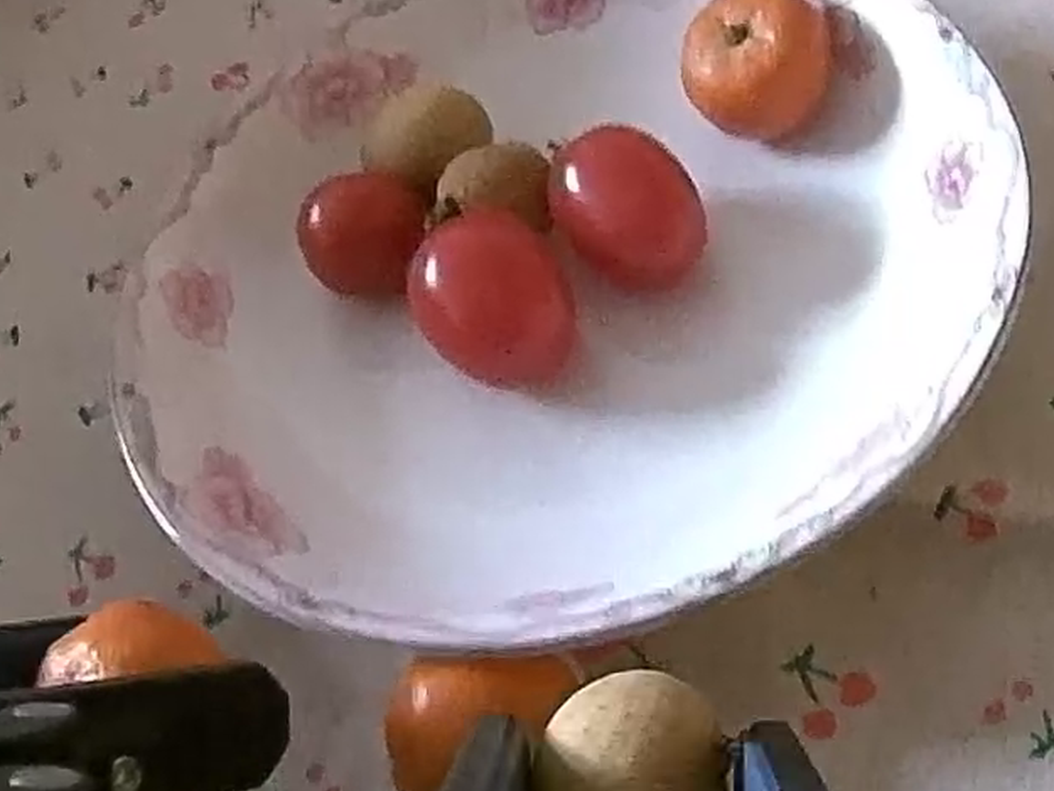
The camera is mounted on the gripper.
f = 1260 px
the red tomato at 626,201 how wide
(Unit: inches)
It measures about 1.4 inches.
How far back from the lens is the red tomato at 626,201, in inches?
About 9.5 inches.
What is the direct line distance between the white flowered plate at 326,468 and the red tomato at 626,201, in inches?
Straight line: 3.1 inches.
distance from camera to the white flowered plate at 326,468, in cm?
Close to 24.9 centimetres.
